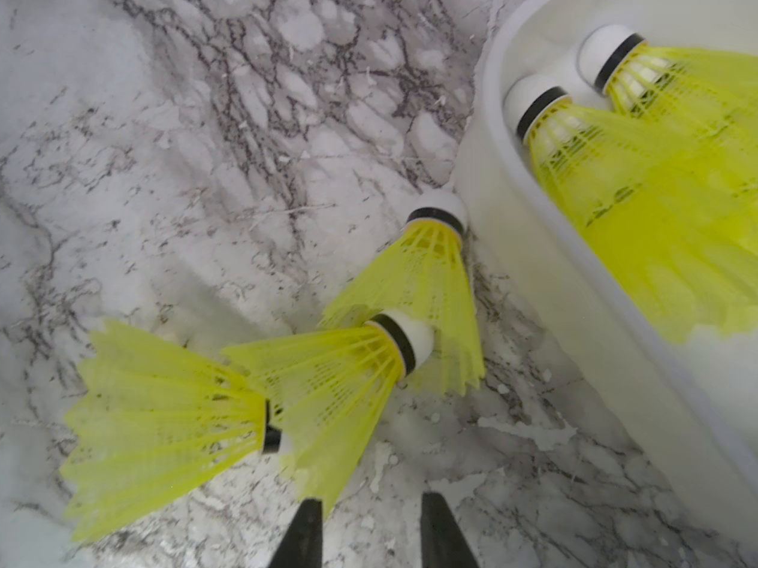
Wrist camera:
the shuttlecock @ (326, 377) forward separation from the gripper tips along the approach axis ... 5.1 cm
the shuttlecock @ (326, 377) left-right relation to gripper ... left
